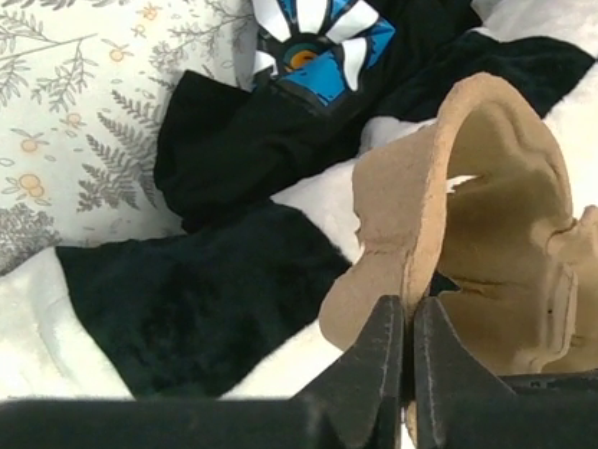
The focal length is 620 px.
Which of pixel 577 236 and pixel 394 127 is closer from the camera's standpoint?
pixel 577 236

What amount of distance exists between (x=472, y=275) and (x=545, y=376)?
0.153 ft

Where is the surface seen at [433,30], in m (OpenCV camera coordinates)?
(0.120, -0.173, 0.539)

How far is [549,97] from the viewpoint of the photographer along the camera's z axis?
1.522 feet

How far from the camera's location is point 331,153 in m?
0.49

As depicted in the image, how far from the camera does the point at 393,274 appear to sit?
0.15 m

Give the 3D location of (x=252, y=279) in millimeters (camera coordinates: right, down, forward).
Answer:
(-26, 34, 395)

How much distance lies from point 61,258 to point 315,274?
167 millimetres

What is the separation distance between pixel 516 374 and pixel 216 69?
1.258ft

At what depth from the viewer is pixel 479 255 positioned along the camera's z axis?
21.8 centimetres

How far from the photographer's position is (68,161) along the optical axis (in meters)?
0.47

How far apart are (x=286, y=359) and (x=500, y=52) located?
1.078 feet

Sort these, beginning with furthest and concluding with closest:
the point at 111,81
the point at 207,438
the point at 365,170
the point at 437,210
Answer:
1. the point at 111,81
2. the point at 365,170
3. the point at 437,210
4. the point at 207,438

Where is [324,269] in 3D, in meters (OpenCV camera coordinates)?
(0.018, 0.029, 0.397)

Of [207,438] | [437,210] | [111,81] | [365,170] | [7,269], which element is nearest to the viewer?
[207,438]

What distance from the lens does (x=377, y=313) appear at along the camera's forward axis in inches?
5.05

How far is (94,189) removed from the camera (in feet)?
1.55

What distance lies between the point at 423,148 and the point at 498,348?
94 mm

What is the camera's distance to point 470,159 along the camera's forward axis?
188 mm

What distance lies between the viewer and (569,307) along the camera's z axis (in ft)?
0.67

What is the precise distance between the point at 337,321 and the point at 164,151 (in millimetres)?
336

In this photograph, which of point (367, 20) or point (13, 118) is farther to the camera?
point (367, 20)

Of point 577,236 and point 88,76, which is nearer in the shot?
point 577,236
